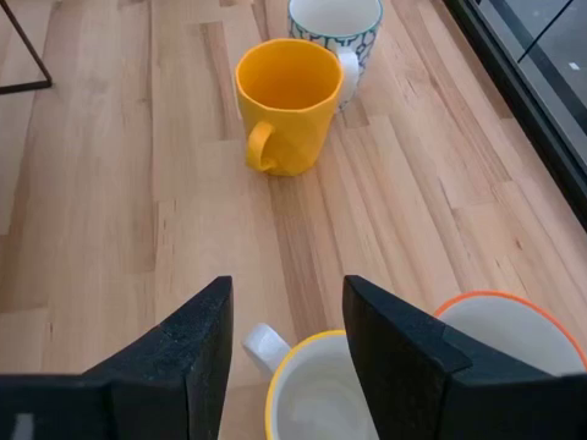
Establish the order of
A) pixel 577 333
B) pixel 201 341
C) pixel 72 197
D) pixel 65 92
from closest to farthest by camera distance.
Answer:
pixel 201 341 → pixel 577 333 → pixel 72 197 → pixel 65 92

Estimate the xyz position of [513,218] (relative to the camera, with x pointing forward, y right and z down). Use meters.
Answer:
(0.390, 0.206, -0.002)

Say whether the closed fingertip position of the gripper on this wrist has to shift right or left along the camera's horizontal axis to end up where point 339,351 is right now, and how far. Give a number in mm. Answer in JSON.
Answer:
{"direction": "right", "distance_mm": 24}

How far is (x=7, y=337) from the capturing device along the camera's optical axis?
0.304 meters

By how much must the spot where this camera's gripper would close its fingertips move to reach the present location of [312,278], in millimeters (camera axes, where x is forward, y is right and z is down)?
(238, 15, 32)

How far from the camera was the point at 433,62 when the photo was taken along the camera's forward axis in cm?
49.5

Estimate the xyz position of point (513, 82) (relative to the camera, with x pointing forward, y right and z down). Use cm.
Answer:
(45.3, 23.9, -15.1)

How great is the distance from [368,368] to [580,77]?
7.203 ft

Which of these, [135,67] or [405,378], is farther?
[135,67]

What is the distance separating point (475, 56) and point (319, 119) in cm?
29.0

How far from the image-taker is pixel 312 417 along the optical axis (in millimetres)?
256

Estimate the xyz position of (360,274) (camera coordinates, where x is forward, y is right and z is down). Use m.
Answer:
(0.352, 0.057, 0.048)

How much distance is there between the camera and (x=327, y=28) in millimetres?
361

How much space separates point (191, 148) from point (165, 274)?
142 millimetres

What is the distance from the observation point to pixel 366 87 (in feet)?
1.533

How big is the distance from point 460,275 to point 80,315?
12.95 inches

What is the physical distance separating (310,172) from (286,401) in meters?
0.237

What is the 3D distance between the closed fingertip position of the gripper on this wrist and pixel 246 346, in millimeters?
131

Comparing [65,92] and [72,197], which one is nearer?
[72,197]

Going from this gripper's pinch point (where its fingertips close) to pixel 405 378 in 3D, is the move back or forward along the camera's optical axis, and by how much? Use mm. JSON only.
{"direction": "back", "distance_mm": 36}

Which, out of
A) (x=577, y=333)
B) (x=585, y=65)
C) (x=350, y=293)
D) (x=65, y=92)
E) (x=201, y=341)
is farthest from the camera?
(x=585, y=65)

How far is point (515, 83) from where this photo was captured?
45.1cm

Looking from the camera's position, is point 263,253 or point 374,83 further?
point 374,83

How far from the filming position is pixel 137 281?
13.22 inches

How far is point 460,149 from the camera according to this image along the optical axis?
0.428 m

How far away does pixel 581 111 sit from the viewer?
1.704 meters

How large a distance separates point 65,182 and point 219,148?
0.526ft
